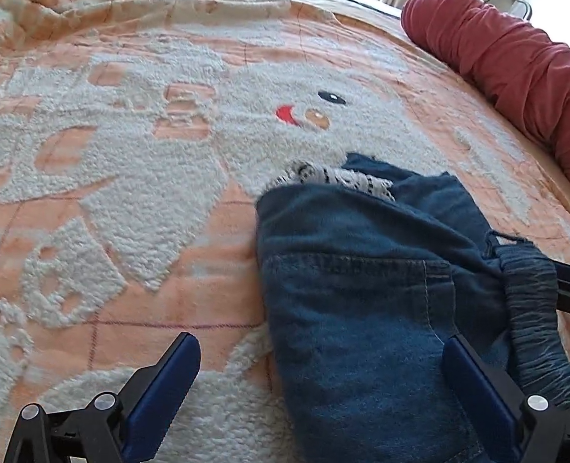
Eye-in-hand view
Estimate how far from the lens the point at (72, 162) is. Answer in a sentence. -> In camera coordinates, the point at (72, 162) has a depth of 17.2 centimetres.
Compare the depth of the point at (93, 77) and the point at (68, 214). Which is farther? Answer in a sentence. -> Comparing the point at (93, 77) with the point at (68, 214), the object at greater depth is the point at (93, 77).
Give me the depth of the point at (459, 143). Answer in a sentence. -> The distance between the camera and the point at (459, 143) comes out to 35.5 centimetres.
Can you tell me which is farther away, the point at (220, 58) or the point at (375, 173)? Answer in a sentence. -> For the point at (220, 58) versus the point at (375, 173), the deeper object is the point at (220, 58).
